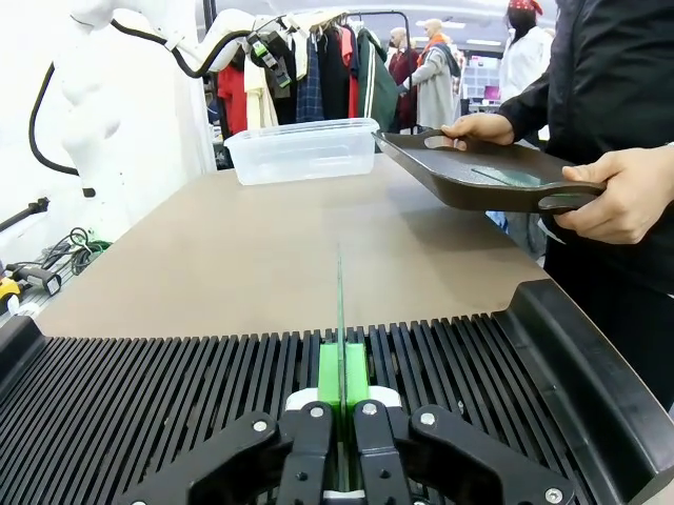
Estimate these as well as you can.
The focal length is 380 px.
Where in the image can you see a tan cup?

no tan cup in this image

Is it the rack at pixel x=158, y=388 or the surface at x=278, y=217 that's closer to the camera?

the rack at pixel x=158, y=388

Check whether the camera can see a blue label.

nope

Give the pixel coordinates of any box.

x=305, y=148

